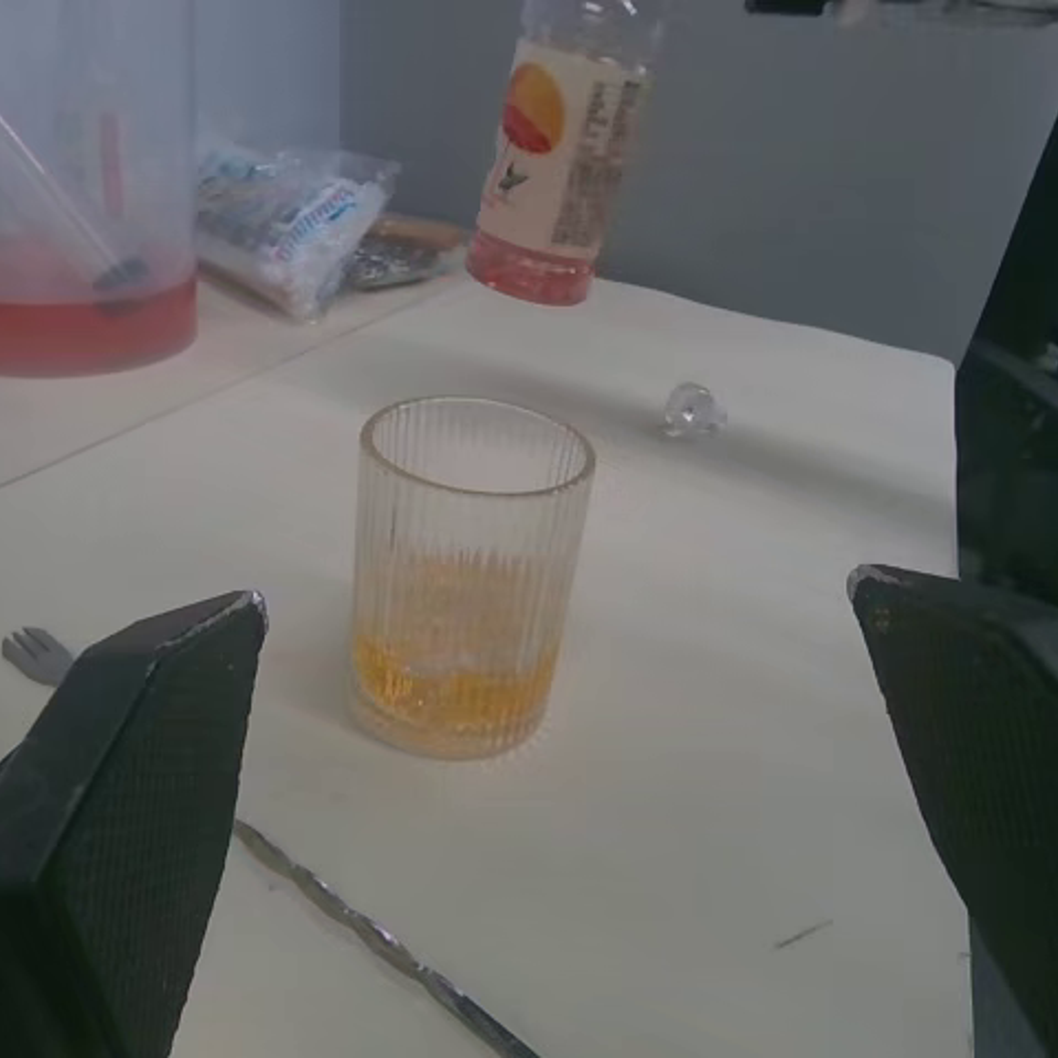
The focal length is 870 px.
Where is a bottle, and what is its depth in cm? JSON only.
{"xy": [576, 98], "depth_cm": 36.9}
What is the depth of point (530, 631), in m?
0.252
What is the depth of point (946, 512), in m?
0.451
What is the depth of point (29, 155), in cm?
40.8
